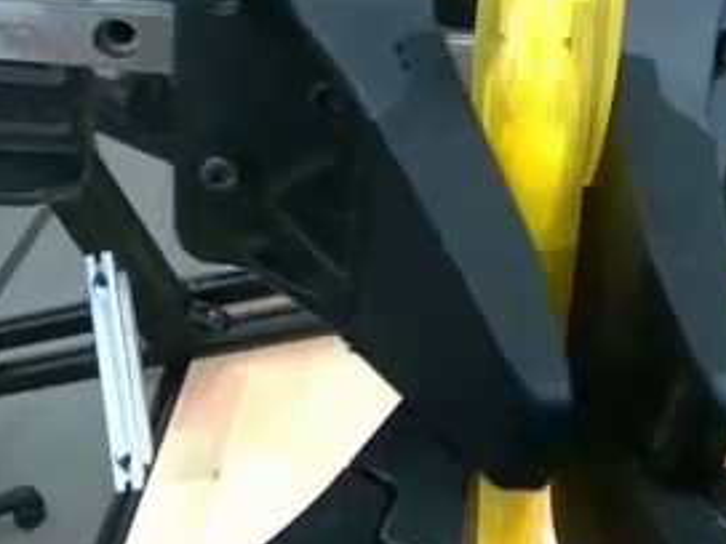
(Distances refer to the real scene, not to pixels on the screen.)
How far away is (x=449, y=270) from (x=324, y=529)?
2.6cm

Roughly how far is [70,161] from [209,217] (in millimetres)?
33

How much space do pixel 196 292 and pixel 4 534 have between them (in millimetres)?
1531

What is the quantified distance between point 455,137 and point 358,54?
1.8cm

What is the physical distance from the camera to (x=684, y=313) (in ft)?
0.23

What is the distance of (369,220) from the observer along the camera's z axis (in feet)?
0.30

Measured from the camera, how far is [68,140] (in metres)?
0.15

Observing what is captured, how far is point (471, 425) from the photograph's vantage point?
3.07 inches

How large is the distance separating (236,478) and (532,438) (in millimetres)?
493

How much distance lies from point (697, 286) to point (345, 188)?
0.162 feet

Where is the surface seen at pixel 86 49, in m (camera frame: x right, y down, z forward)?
(-0.040, -0.033, 0.130)

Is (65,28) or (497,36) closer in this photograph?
(497,36)

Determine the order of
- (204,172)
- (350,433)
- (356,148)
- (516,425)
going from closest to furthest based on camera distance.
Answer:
(516,425)
(356,148)
(204,172)
(350,433)

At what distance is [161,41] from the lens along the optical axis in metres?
0.13

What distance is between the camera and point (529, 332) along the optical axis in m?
0.07

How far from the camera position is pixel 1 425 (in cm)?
224.8

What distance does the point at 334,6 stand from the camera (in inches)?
4.01

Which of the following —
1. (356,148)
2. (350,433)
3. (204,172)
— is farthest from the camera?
(350,433)

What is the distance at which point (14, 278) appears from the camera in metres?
2.91

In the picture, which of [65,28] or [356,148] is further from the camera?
[65,28]

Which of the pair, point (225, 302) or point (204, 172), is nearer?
point (204, 172)

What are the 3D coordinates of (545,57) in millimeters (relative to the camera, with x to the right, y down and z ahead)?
(18, -21, 83)

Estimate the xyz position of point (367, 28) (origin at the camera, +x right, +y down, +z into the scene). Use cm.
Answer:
(0.1, -2.8, 10.0)
